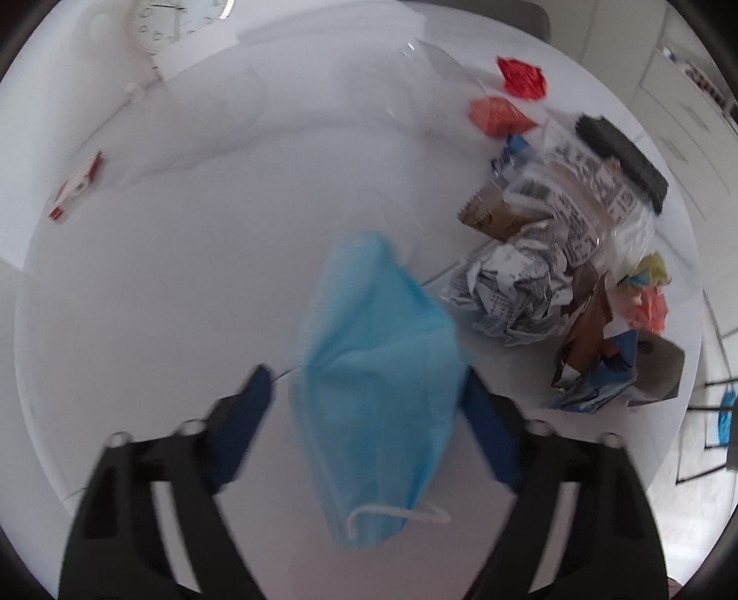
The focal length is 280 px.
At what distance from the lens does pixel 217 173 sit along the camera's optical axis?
0.663 feet

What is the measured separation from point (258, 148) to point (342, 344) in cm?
19.5

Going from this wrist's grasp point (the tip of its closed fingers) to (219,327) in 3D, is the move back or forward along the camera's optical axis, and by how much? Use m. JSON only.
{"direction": "forward", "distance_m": 0.026}

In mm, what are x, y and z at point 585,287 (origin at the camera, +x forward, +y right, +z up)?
(112, 113, 7)

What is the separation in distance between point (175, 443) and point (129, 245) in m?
0.221

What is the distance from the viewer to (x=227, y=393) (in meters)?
0.143

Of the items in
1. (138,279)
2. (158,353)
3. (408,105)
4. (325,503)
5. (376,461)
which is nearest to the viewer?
(376,461)

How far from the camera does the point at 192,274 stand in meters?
0.170

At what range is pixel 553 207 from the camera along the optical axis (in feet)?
0.371

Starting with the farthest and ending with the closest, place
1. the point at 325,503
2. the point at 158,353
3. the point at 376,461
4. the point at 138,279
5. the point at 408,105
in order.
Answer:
the point at 408,105 → the point at 138,279 → the point at 158,353 → the point at 325,503 → the point at 376,461

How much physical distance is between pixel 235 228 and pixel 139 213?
13.1 cm

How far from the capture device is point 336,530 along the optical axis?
0.114m

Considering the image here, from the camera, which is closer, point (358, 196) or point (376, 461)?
point (376, 461)

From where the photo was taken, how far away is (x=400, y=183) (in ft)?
0.592

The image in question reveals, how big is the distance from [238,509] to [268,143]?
0.886 feet

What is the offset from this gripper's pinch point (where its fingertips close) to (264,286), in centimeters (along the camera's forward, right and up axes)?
(3.2, -5.8, 4.3)

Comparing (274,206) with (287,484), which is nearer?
(287,484)

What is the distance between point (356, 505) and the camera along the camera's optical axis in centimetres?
9.3

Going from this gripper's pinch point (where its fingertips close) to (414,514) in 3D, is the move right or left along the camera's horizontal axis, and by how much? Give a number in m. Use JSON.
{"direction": "right", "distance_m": 0.027}

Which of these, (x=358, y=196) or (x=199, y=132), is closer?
(x=358, y=196)

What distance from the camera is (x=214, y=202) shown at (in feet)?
0.623

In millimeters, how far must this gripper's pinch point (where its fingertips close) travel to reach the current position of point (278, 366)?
48

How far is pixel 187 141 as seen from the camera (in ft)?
0.754

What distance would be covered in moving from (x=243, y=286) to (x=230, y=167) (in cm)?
11.8

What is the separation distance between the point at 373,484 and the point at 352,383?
1.64 inches

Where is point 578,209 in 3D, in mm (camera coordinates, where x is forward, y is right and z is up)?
(105, 107, 45)

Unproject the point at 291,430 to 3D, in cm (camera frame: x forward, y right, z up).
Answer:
(13.5, -3.7, -6.8)
